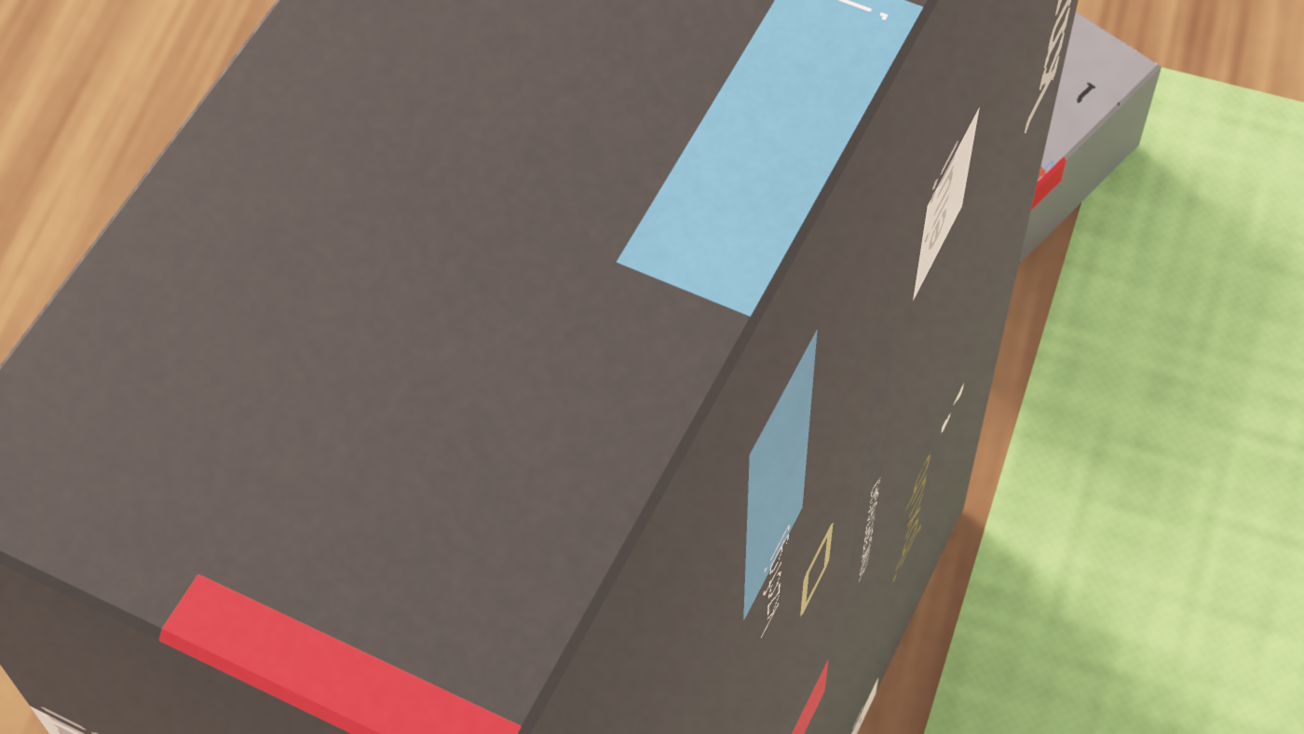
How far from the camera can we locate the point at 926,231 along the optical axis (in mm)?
261

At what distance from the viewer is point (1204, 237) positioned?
47.8 centimetres

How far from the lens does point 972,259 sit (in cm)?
31.0

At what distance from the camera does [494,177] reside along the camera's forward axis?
0.202 metres

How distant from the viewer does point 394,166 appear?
0.665ft

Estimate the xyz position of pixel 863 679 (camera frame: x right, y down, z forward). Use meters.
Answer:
(0.039, 0.057, 0.393)

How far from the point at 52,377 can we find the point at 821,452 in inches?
3.80

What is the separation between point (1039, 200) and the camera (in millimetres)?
456

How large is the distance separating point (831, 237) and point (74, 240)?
0.313 m

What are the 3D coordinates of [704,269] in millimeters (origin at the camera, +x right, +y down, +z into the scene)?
(5, -9, 196)

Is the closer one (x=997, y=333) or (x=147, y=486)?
(x=147, y=486)

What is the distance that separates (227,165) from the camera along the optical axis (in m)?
0.203

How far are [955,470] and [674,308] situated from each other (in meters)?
0.214

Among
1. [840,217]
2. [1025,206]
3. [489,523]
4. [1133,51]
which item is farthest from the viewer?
[1133,51]

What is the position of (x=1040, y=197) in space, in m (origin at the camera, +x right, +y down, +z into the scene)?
(0.083, -0.036, 0.456)

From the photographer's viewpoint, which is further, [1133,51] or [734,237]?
[1133,51]

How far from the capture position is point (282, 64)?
0.209 m

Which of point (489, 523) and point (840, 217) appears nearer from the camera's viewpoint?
point (489, 523)

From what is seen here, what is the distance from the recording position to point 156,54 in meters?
0.512

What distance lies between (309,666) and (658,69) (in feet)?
0.225

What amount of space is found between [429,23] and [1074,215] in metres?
0.295

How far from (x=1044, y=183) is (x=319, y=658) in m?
0.303

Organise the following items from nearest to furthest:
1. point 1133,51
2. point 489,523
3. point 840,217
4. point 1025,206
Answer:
point 489,523
point 840,217
point 1025,206
point 1133,51
